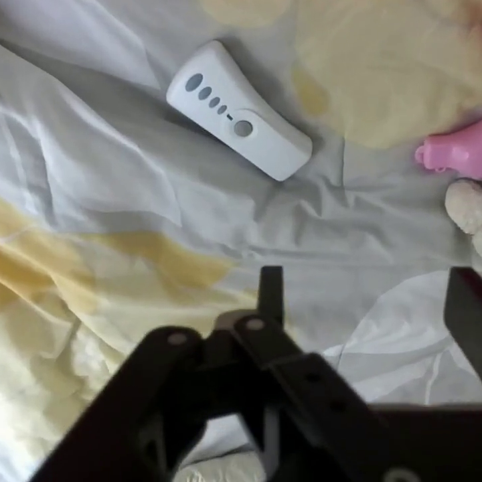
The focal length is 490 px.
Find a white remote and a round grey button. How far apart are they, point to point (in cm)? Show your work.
White remote: at (272, 148), depth ~ 41.8 cm
Round grey button: at (244, 129), depth ~ 40.1 cm
Gap across the image ~ 2.6 cm
Depth gap = 41.8 - 40.1 = 1.7 cm
Distance = sqrt(gap across the image**2 + depth gap**2) = sqrt(2.6**2 + 1.7**2) = 3.1 cm
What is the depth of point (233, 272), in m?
0.504
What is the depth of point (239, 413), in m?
0.120
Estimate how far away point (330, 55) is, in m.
0.392
